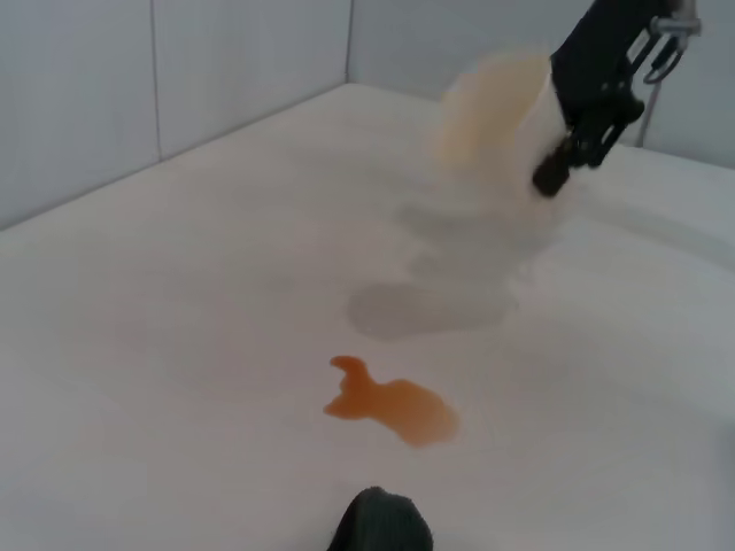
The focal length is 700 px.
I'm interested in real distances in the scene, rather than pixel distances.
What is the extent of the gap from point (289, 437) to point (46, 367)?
0.479 feet

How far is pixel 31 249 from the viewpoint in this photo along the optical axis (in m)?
0.503

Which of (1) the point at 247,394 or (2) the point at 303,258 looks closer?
(1) the point at 247,394

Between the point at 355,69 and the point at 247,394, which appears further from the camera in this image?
the point at 355,69

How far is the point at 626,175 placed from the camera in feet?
2.519

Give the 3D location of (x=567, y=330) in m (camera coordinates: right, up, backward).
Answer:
(0.146, -0.036, -0.492)

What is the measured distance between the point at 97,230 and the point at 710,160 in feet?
2.235

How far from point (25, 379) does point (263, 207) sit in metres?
0.266

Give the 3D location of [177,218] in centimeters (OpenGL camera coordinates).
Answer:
(-14.8, 4.9, -56.9)

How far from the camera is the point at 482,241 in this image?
0.594 meters

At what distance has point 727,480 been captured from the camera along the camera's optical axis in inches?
15.04

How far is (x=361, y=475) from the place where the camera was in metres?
0.355

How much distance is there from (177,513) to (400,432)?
124 mm

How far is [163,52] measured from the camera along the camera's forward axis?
2.022 ft

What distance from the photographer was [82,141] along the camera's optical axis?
56.5 cm

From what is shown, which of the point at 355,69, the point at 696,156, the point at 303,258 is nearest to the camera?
the point at 303,258

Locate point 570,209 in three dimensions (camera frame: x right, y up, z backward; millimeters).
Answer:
(201, 66, -673)

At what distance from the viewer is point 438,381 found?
0.426 m

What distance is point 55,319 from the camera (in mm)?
438

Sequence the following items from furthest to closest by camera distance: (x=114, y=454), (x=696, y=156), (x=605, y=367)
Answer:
(x=696, y=156) > (x=605, y=367) > (x=114, y=454)

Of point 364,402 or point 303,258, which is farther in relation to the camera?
point 303,258

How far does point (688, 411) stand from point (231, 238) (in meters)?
0.343

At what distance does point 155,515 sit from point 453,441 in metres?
0.158
